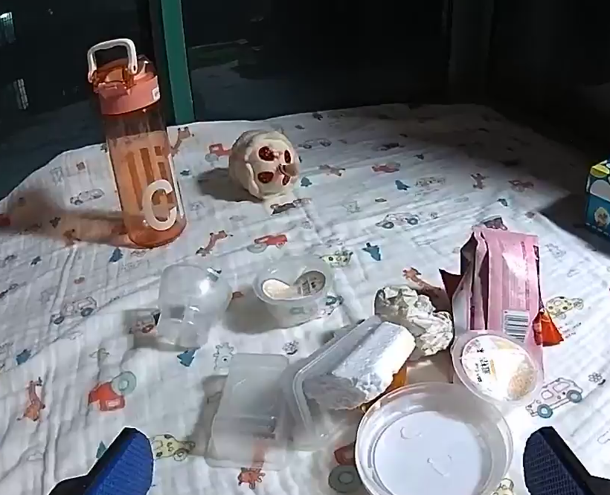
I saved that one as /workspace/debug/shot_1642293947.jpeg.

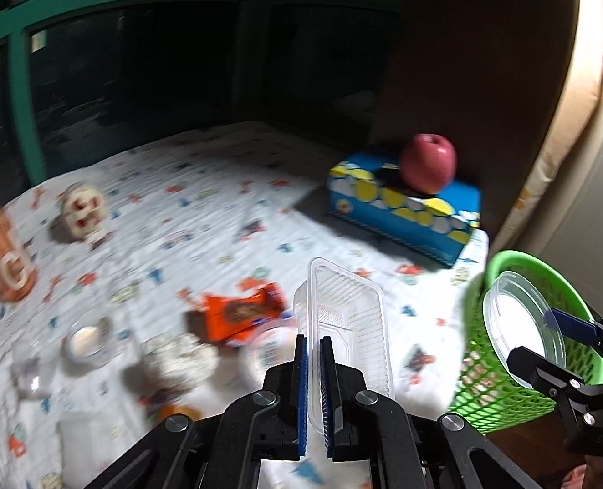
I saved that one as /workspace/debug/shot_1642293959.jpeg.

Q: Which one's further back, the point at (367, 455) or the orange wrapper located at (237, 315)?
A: The orange wrapper located at (237, 315)
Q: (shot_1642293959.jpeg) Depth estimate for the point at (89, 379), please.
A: 20.5 centimetres
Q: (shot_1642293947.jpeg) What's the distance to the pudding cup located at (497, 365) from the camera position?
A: 29.0 centimetres
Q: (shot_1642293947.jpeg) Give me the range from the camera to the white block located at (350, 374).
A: 25.4 centimetres
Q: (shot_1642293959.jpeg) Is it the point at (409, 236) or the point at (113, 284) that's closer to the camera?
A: The point at (113, 284)
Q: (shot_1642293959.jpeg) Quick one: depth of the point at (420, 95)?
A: 41.5 centimetres
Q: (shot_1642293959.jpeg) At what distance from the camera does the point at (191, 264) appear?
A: 34.5 centimetres
